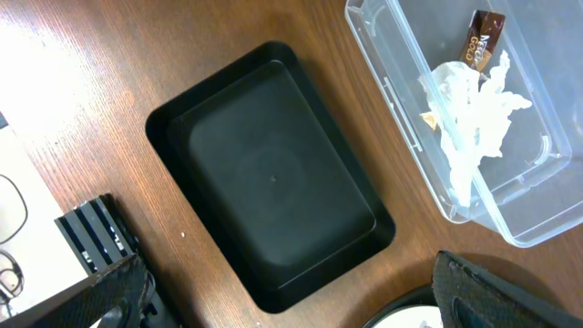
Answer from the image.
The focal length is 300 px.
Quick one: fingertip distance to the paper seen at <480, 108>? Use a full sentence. The paper seen at <480, 108> is located 34.1 cm from the end effector's fingertips.
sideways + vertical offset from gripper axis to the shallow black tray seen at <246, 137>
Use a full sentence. To line the gripper up with the shallow black tray seen at <246, 137> in its own frame, it should move 5.7 cm to the left and 5.7 cm down.
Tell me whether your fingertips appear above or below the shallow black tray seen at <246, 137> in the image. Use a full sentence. The fingertips appear below the shallow black tray seen at <246, 137> in the image.
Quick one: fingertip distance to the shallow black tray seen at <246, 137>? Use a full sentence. The shallow black tray seen at <246, 137> is located 28.3 cm from the end effector's fingertips.
